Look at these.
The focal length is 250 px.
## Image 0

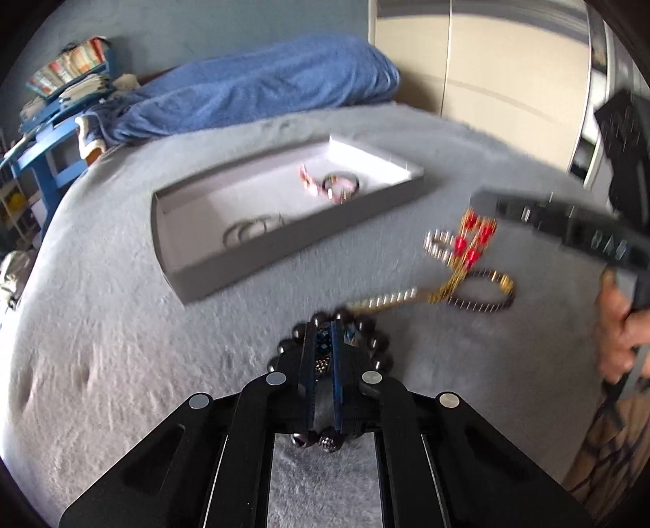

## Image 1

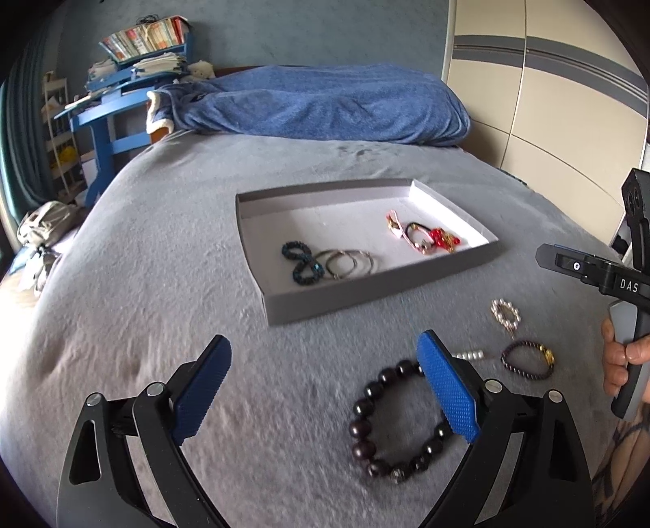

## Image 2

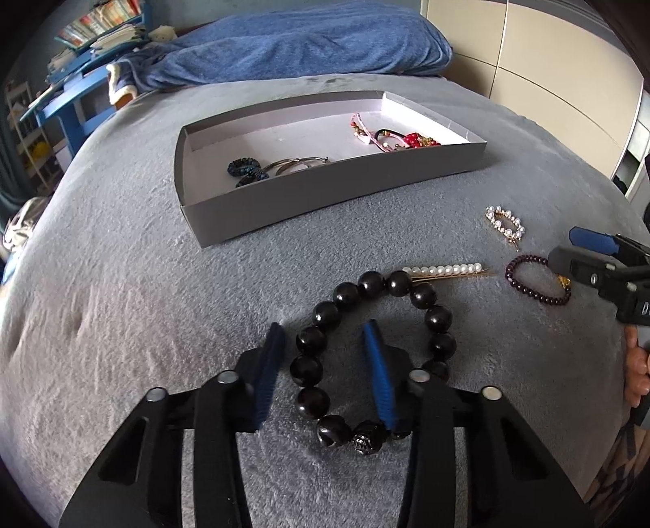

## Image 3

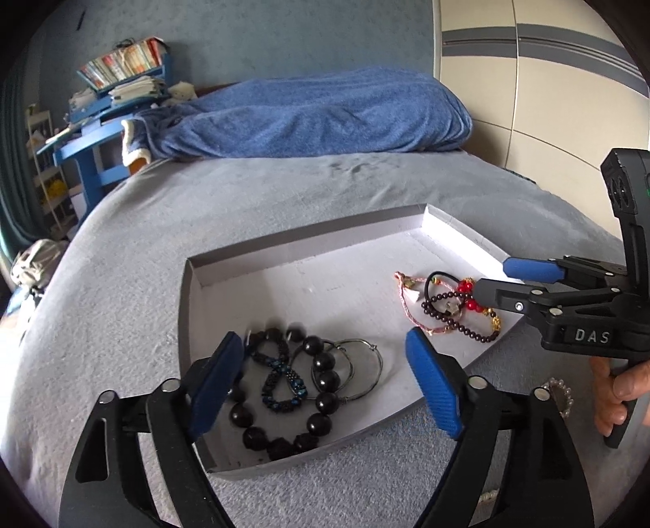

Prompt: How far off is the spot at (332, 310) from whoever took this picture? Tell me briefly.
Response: Depth: 20.7 centimeters.

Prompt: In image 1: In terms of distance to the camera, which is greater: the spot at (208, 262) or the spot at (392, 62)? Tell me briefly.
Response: The spot at (392, 62), I'd say.

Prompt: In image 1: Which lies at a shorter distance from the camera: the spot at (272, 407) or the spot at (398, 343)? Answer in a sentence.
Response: The nearer one is the spot at (272, 407).

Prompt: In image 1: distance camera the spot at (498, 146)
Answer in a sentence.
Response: It's roughly 121.3 centimeters from the lens.

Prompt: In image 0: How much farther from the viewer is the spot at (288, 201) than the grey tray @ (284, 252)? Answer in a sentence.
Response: The spot at (288, 201) sits 7.6 centimeters further back.

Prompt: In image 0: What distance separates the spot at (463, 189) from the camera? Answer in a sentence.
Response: Its depth is about 32.2 centimeters.

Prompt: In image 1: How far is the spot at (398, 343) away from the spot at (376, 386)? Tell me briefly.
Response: Looks like 4.9 centimeters.

